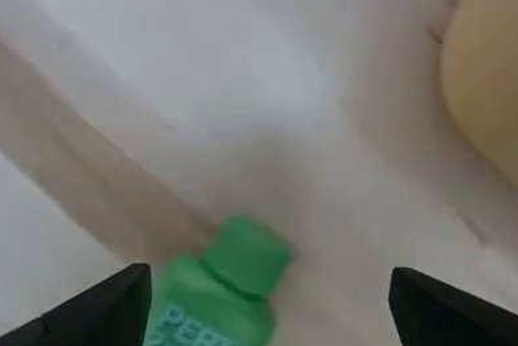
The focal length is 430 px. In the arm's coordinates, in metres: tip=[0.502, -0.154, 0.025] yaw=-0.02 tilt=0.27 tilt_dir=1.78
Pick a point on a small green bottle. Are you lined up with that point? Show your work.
Small green bottle: at (206, 328)
Spot straight below the gripper: (271, 270)
Error right in the picture ~ -0.018 m
Error up in the picture ~ -0.014 m
Picture right, in the arm's axes = (cos(yaw), sin(yaw)) = (cos(-0.02), sin(-0.02)) = (1.000, -0.020)
Picture up, in the arm's axes = (-sin(yaw), cos(yaw)) = (0.020, 1.000)
Move = error right * picture right + error up * picture up = -0.018 * (1.000, -0.020) + (-0.014) * (0.020, 1.000) = (-0.018, -0.014) m
Target = tip + move = (0.502, -0.154) + (-0.018, -0.014) = (0.484, -0.168) m
Length of the move = sqrt((-0.018)**2 + (-0.014)**2) = 0.023 m
Lined up (within 0.02 m)? 0.023 >= 0.02, so no
